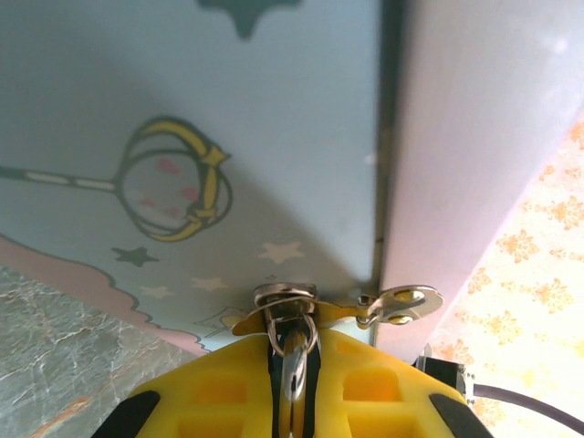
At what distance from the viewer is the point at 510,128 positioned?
45 millimetres

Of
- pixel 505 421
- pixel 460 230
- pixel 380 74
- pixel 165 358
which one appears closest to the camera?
pixel 380 74

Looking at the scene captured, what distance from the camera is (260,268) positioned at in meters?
0.071

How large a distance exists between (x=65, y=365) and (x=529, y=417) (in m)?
0.714

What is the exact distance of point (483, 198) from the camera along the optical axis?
5.4 cm

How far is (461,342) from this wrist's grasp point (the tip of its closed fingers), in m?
0.633

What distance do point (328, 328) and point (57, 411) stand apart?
0.111 metres

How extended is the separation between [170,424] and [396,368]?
43 mm

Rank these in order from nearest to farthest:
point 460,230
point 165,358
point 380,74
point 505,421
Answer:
1. point 380,74
2. point 460,230
3. point 165,358
4. point 505,421

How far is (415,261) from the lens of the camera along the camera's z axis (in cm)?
6.7

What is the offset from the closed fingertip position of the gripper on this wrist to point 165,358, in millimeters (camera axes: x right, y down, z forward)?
(-65, 37, 92)

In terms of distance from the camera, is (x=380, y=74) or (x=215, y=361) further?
(x=215, y=361)

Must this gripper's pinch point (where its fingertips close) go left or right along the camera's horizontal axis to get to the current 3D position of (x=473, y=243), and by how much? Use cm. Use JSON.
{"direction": "right", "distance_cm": 3.1}

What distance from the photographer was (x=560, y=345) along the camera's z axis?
1.889ft

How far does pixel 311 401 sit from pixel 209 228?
3.5 cm

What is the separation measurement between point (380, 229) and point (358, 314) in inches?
1.15

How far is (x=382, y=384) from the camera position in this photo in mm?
70

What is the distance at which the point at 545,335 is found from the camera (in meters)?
0.585

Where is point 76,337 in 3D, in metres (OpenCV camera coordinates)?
(-0.077, 0.043, 0.130)

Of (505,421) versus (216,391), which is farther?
(505,421)

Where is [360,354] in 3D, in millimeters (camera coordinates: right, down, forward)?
(16, 30, 79)

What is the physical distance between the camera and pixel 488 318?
614mm

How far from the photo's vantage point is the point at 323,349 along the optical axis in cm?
8.0

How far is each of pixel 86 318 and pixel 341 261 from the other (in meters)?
0.111

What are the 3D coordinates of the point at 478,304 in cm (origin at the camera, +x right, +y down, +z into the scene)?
(33.4, 14.7, 62.2)

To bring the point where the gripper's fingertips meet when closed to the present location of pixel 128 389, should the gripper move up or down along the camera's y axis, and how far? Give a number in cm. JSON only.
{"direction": "down", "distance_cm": 4.3}

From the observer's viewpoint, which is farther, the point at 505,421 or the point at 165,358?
the point at 505,421
